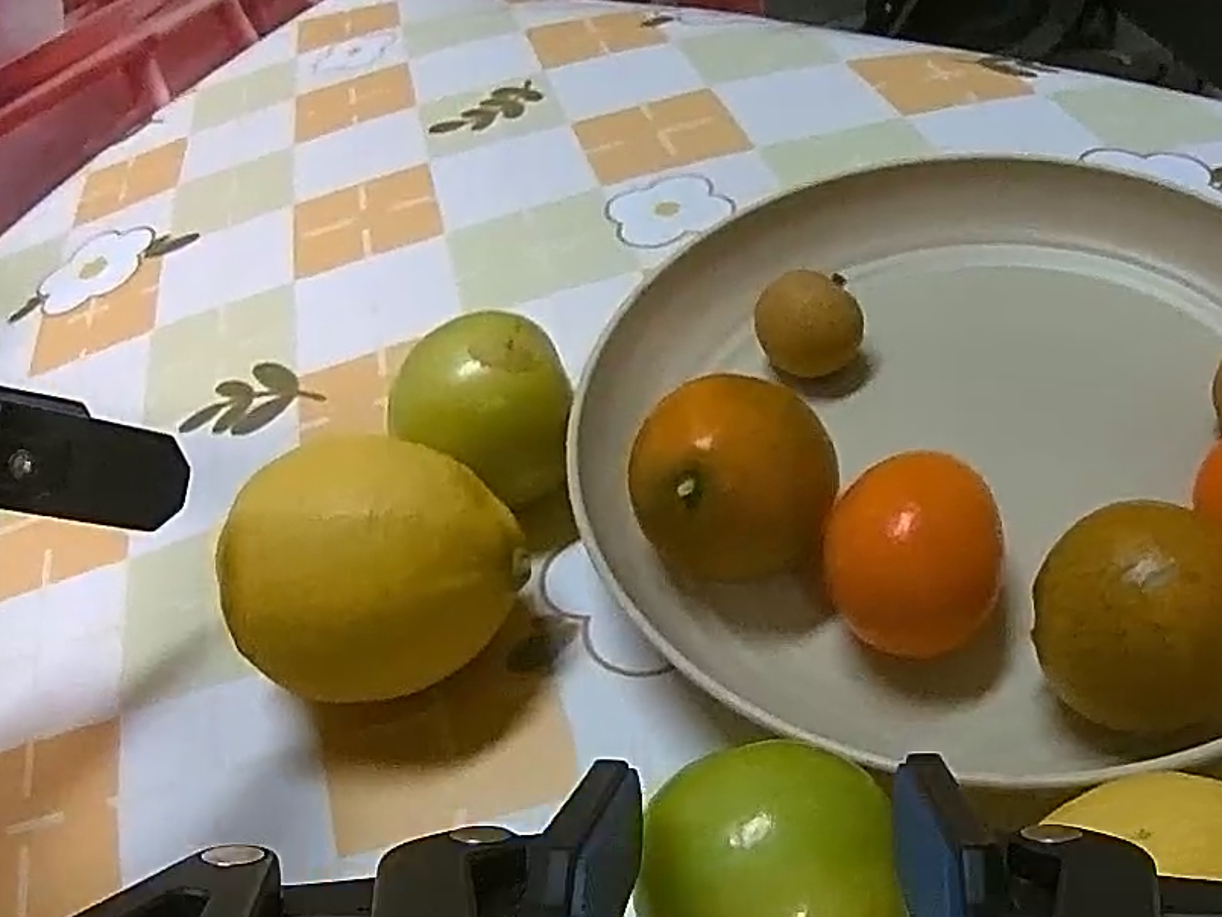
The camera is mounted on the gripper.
Tell me which is smaller in real life, the large lemon at (375, 564) or the orange at (914, 530).
the orange

in the frame, does the beige plate at (1058, 310) sit left or right of the large lemon at (375, 564)?
right

Where the orange at (914, 530) is the reference, is the large lemon at (375, 564) right or left of it in the photo?
left

If the robot picked up the beige plate at (1058, 310) and carried it over to the orange at (914, 530), would it move up or down in the image?
down

